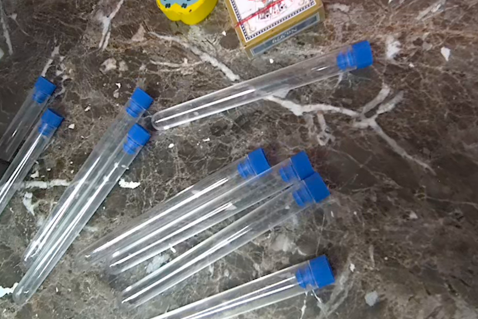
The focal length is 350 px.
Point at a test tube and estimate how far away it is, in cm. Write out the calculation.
Position in the image: (354, 57)
Edges: (150, 121), (371, 51)
Span in the image = sqrt((371 - 150)^2 + (121 - 51)^2) = 232 px
Physical span ≈ 16.0 cm
Distance from the camera = focal length * physical span / span in the image = 350 * 16.0 / 232 = 24.1 cm
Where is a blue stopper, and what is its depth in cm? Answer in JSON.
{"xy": [315, 276], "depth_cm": 20.1}
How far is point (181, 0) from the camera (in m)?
0.28
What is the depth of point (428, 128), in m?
0.21
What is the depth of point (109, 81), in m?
0.30
